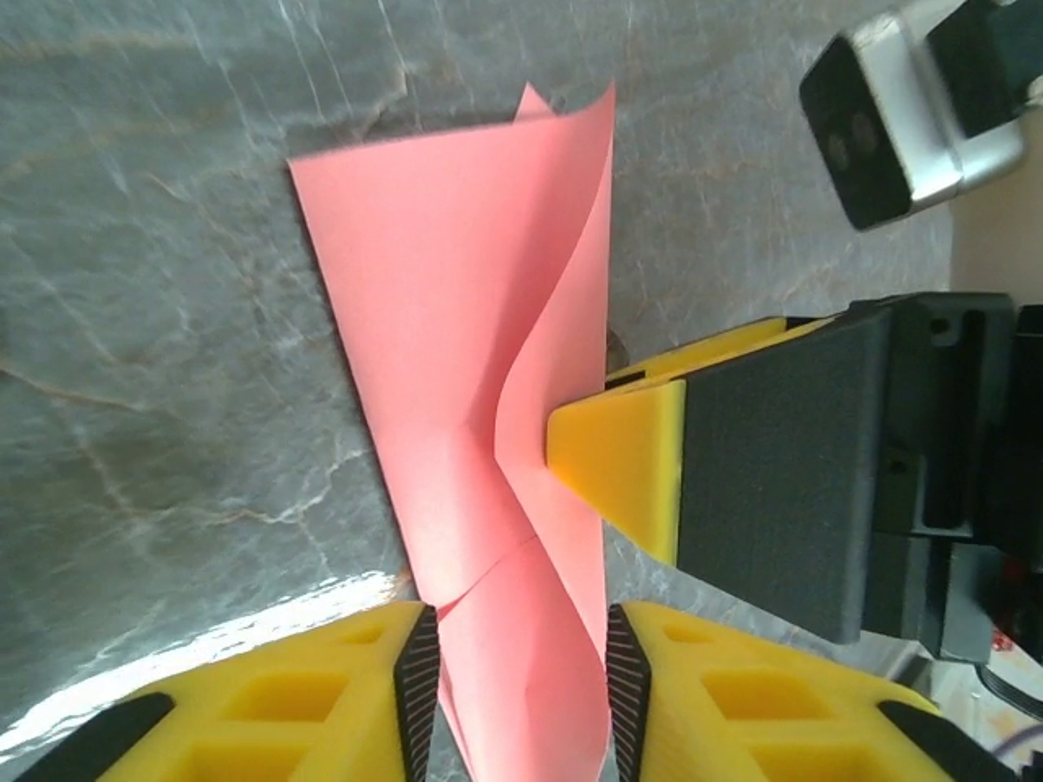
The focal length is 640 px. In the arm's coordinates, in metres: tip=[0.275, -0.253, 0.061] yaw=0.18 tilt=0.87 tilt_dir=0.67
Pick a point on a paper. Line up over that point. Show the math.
Paper: at (462, 240)
Where the gripper would land: (342, 553)
Offset right in the image ≈ 0.028 m
Offset up in the image ≈ 0.064 m
Image right, in the arm's axes = (cos(yaw), sin(yaw)) = (cos(0.18), sin(0.18)) = (0.984, 0.179)
Image up, in the arm's axes = (-sin(yaw), cos(yaw)) = (-0.179, 0.984)
Move = offset right × image right + offset up × image up = 0.028 × (0.984, 0.179) + 0.064 × (-0.179, 0.984) = (0.016, 0.068) m
New position = tip + move = (0.275, -0.253) + (0.016, 0.068) = (0.291, -0.185) m
Distance to move = √(0.016² + 0.068²) = 0.070 m
Lined up to begin with (within 0.02 m)? 0.070 ≥ 0.02, so no
